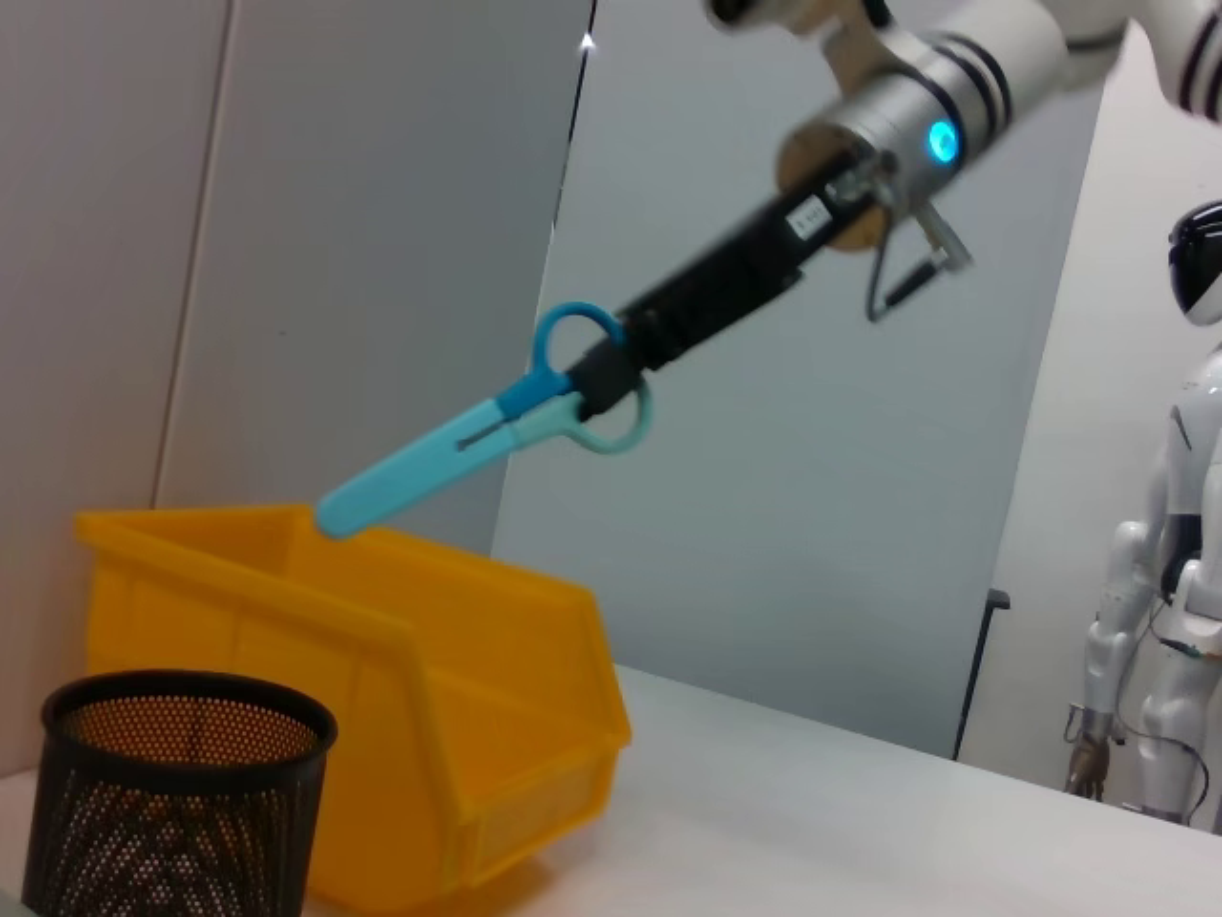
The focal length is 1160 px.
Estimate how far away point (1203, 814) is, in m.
1.77
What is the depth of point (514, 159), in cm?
82.6
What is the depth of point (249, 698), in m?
0.39
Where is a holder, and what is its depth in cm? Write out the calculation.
Pixel: (174, 805)
Opposite edges: (36, 785), (317, 813)
Size in the image = sqrt((317 - 36)**2 + (813 - 785)**2) = 282 px
Physical size ~ 7.7 cm
Distance from the camera = focal length * physical size / size in the image = 1160 * 7.7 / 282 = 31.7 cm
